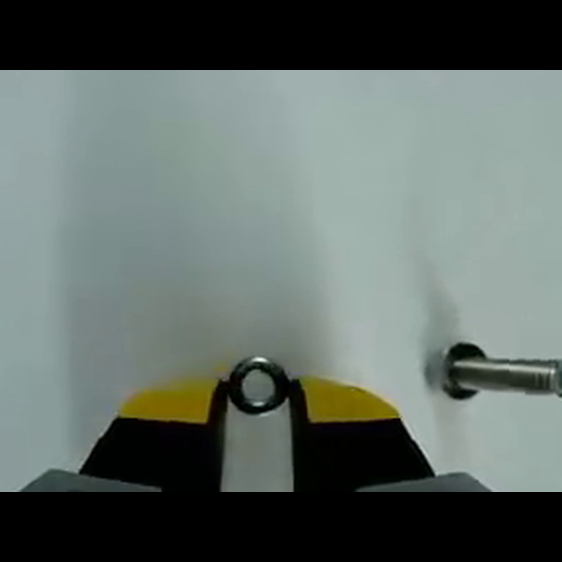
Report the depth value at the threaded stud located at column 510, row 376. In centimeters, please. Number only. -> 9.3
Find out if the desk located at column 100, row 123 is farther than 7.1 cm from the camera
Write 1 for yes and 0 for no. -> 1
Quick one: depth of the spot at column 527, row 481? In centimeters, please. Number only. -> 13.0
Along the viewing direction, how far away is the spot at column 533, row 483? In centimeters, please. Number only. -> 13.0
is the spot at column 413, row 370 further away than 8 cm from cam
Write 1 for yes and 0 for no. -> 1
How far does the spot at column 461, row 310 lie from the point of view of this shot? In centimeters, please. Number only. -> 13.7
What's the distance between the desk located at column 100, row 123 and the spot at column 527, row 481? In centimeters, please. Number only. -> 22.2
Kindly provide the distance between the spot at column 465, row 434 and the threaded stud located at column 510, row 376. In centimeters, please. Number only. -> 5.0
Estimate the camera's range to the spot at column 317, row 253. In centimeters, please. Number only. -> 13.6
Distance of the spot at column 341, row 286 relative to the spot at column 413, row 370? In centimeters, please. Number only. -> 3.9
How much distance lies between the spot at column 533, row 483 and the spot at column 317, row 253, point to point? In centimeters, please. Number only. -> 13.3
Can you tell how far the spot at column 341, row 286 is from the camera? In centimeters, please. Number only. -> 13.6
